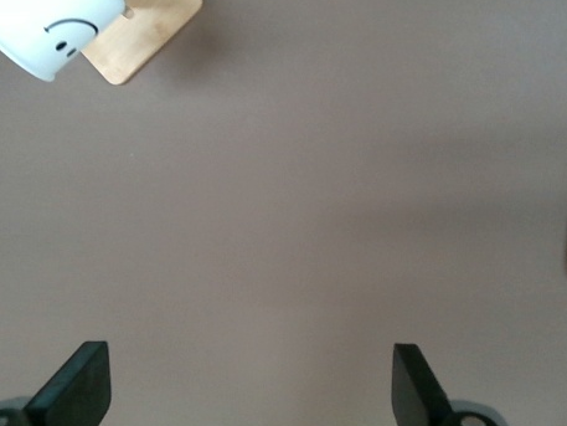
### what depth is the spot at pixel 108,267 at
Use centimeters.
approx. 68.0 cm

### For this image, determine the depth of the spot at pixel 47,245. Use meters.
approx. 0.676 m

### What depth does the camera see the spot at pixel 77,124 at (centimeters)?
approx. 63.4 cm

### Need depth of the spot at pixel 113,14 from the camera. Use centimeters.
approx. 35.9 cm

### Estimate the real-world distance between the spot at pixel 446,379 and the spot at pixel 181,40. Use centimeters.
approx. 58.7 cm

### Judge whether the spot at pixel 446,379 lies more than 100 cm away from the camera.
no

